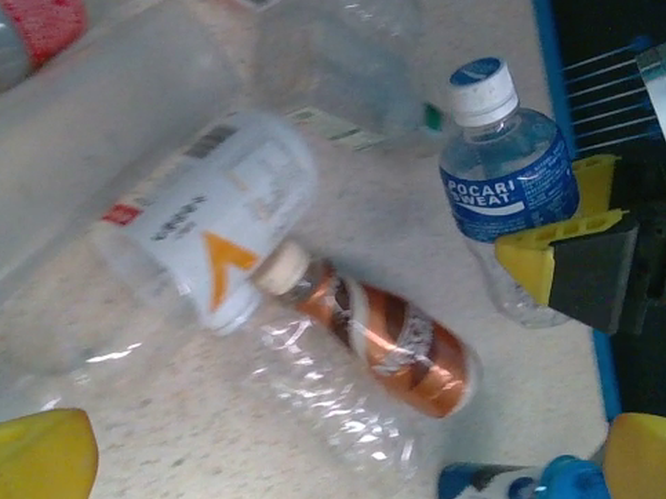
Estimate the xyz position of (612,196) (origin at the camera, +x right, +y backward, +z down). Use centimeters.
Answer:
(16.2, -30.6, -3.1)

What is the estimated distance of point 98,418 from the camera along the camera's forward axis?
0.252 metres

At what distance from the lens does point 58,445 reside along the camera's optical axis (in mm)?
85

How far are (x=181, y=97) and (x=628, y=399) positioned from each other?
0.688m

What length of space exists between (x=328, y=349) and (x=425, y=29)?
305 mm

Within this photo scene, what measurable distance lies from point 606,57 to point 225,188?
0.621 metres

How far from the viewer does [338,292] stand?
1.036 ft

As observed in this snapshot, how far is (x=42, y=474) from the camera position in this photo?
81 millimetres

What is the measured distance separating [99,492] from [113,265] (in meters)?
0.106

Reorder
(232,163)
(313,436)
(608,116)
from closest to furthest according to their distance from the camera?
(232,163), (313,436), (608,116)

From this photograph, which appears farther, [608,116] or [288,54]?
[608,116]

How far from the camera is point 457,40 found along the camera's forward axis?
516 millimetres

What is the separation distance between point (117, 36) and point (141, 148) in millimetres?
47

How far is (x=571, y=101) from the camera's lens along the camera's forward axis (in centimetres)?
70.3

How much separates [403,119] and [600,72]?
1.480 ft

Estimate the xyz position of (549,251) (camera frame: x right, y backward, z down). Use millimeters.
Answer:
(102, -252, 1)

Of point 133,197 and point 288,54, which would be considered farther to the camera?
point 288,54

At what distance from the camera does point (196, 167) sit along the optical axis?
9.30 inches

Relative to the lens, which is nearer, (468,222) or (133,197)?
(133,197)

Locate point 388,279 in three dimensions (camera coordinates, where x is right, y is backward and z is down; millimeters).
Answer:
(42, -404, 22)

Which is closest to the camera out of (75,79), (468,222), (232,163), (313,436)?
(75,79)

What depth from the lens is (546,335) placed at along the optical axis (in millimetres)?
566

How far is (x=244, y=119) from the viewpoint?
0.255 metres
